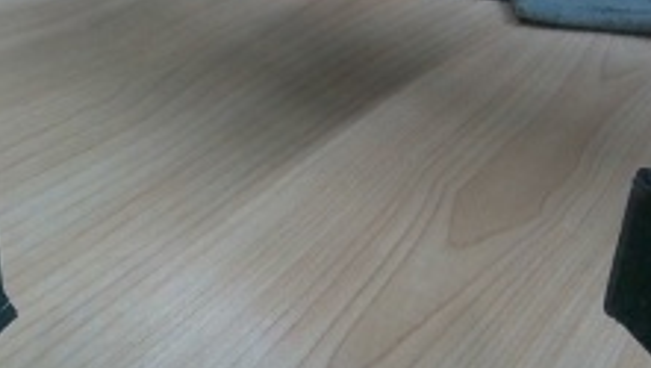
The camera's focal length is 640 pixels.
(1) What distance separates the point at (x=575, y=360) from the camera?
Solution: ~16.0 cm
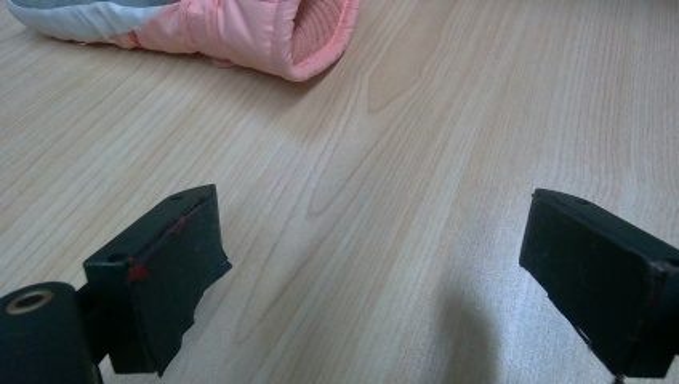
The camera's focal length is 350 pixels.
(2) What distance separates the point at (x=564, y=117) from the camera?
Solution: ~15.3 cm
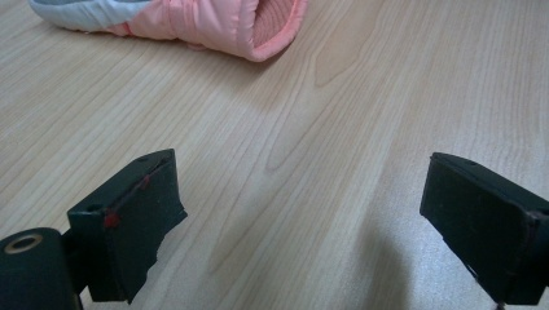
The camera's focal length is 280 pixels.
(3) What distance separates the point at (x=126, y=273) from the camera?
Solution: ~6.6 cm
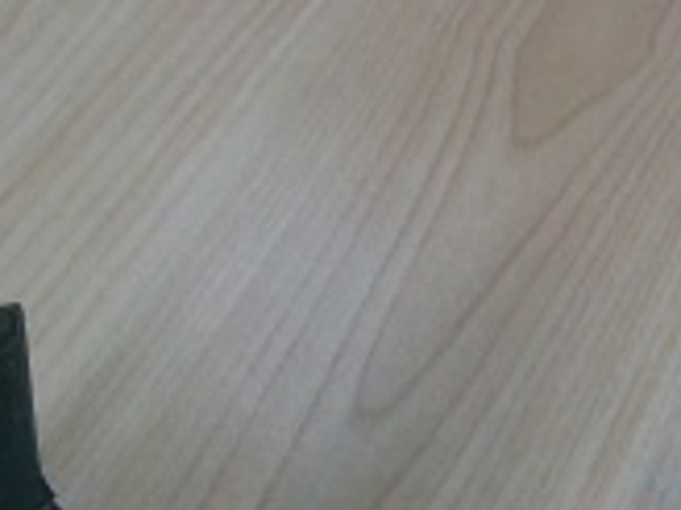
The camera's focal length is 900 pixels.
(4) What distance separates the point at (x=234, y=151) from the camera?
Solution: ~16.6 cm
